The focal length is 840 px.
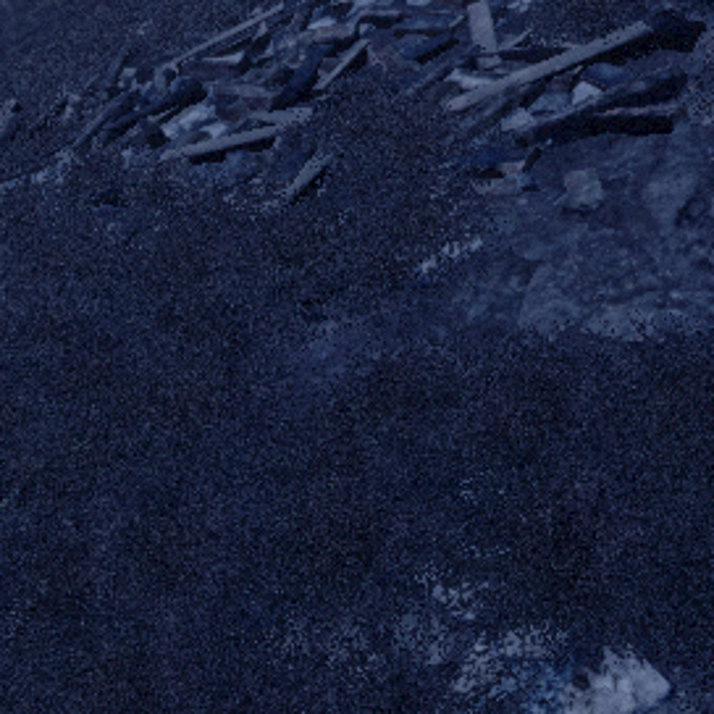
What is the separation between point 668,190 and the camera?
5.47 m

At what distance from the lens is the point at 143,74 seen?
9.89 meters

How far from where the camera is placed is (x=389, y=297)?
5.51 m

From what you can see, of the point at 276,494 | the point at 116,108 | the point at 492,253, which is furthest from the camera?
the point at 116,108

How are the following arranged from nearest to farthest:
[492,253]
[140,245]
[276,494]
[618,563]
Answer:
[618,563], [276,494], [492,253], [140,245]

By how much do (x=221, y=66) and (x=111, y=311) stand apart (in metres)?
4.30

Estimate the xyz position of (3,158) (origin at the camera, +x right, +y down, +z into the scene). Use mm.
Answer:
(-4059, -2269, 9160)

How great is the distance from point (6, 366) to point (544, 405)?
4048 millimetres

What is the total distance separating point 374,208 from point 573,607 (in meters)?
3.37

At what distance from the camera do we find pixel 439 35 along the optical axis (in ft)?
25.9

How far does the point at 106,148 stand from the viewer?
8.75 metres

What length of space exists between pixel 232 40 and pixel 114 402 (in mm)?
5751

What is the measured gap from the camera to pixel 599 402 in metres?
4.07

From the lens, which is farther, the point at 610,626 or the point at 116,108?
the point at 116,108

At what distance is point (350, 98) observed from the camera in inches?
295

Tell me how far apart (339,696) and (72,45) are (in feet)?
32.4

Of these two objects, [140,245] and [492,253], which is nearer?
[492,253]

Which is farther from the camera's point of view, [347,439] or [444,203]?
[444,203]

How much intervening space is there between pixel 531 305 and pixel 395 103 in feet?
8.41

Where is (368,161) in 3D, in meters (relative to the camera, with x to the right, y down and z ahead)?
(0.05, -1.44, 6.24)

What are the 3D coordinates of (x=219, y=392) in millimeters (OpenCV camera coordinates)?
(-872, 215, 5099)

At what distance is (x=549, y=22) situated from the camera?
7.16m

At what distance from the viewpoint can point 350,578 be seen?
4.17 metres
